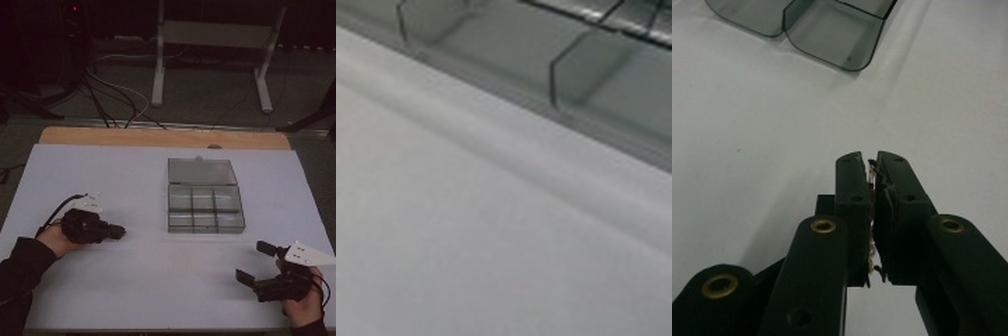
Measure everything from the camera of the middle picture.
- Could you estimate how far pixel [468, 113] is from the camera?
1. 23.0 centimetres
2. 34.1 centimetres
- 1.
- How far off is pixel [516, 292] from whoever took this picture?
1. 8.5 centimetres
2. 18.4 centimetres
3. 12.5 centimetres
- 2.
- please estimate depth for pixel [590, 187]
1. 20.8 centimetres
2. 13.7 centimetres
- 1.
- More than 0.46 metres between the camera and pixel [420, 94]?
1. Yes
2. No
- 2.
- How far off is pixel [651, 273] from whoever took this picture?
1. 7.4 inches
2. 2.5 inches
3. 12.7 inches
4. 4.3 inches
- 1.
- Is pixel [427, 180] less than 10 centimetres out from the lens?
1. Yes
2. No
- 2.
